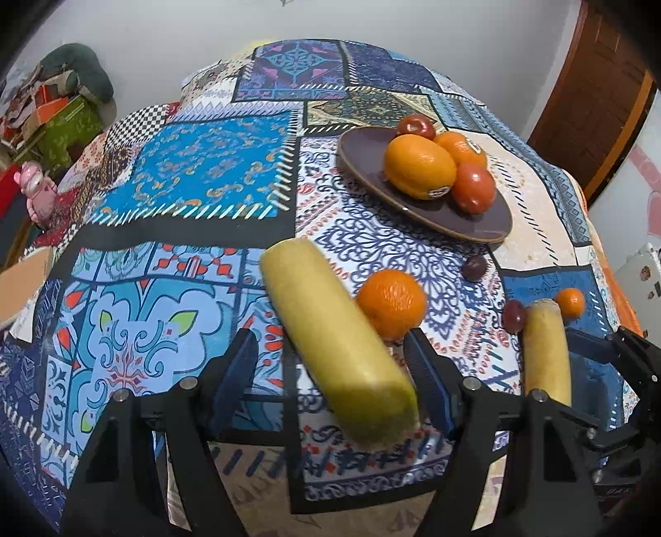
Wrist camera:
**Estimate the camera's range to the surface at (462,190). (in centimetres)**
approx. 19.6cm

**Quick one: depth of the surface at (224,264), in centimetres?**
approx. 15.1cm

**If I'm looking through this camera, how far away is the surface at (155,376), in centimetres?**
approx. 9.9cm

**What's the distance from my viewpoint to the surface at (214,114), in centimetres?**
approx. 32.6cm

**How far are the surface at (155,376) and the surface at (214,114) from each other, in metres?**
approx. 0.392m

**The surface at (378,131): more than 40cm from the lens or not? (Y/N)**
N

